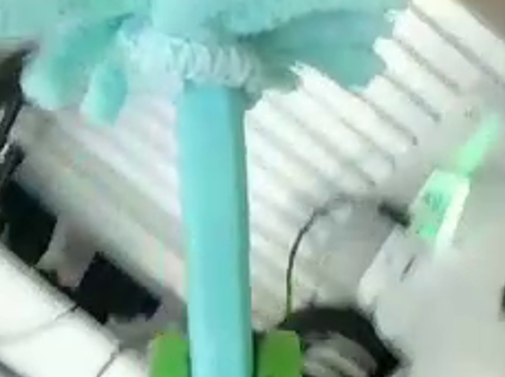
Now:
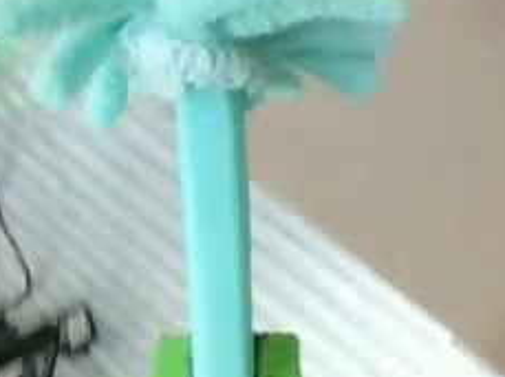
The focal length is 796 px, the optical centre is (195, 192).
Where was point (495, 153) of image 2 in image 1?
out of view
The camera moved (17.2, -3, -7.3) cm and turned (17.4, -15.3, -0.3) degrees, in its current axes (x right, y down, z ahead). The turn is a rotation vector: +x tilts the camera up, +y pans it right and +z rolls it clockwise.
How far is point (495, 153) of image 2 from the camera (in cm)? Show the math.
In image 1: out of view, so can't triangulate
Depth ~ 40.0 cm
